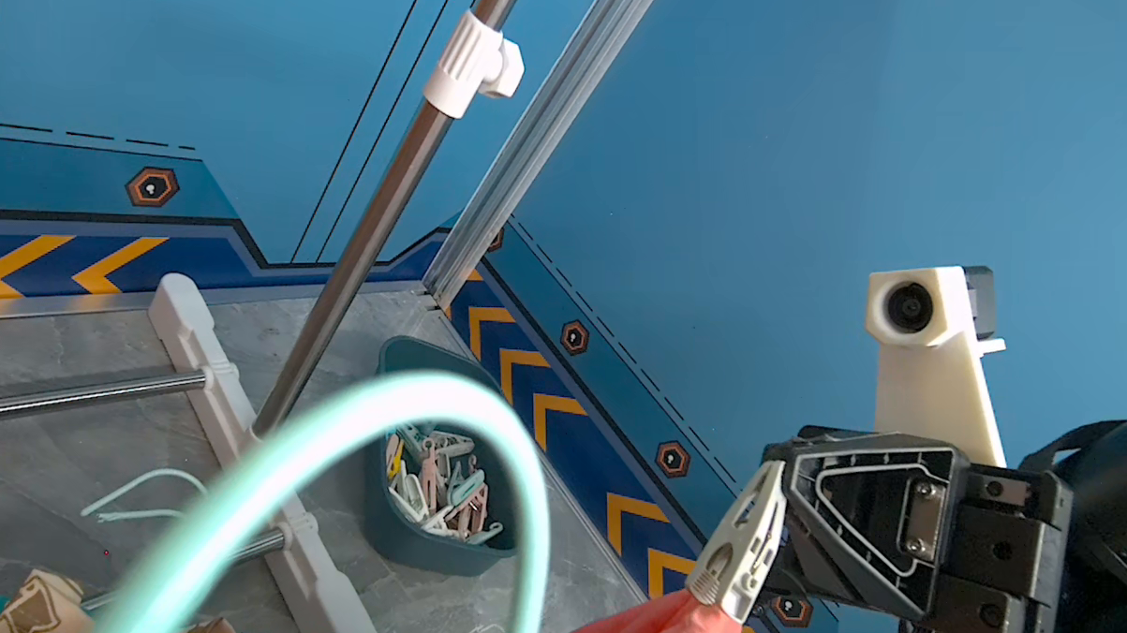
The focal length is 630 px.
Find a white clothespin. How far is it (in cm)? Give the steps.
Pixel: (736, 556)
Opposite edges: (714, 605), (782, 464)
Apparent size = √((782 - 714)² + (605 - 464)²) = 157 px
True size ≈ 5.5 cm
Depth = focal length · true size / apparent size = 630 · 5.5 / 157 = 22.1 cm
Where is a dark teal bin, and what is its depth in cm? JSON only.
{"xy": [399, 540], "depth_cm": 56.6}
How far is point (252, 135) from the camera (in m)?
0.61
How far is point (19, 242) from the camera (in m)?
0.54
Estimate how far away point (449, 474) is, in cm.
67.4
